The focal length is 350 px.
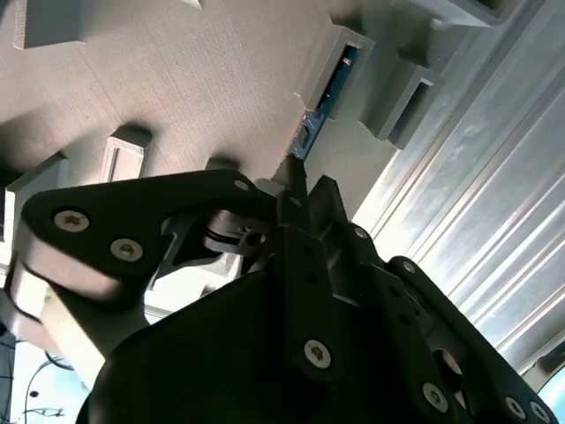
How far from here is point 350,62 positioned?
14.0 centimetres

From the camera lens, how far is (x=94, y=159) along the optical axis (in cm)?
18.3

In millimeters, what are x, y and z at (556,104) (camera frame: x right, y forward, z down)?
(146, 184, -56)

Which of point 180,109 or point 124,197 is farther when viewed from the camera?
point 180,109

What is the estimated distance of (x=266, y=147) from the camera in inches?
7.25

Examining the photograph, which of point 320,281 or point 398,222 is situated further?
point 398,222

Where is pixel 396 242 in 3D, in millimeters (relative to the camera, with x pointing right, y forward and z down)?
(75, 226, 21)

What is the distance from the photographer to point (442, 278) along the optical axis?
24.3cm

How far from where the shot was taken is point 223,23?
154 millimetres

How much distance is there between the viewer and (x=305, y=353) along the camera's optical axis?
0.065 metres

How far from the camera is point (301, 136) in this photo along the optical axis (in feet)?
0.545

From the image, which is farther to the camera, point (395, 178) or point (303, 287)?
point (395, 178)

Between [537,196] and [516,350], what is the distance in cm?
15.1

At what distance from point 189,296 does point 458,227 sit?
0.186 m

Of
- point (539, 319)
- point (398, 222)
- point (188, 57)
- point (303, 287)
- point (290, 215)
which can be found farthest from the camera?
point (539, 319)

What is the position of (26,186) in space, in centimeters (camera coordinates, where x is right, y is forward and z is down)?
(-11.4, 15.4, -1.0)

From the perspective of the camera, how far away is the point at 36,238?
0.068 meters

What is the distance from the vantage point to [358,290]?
10.0cm

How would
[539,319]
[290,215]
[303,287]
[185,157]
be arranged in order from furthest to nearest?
[539,319] > [185,157] > [290,215] > [303,287]

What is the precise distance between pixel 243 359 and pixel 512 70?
0.626 feet

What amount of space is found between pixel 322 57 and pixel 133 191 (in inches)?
3.97

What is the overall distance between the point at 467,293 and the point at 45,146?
28.3 cm

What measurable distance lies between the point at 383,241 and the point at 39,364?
5.518 ft
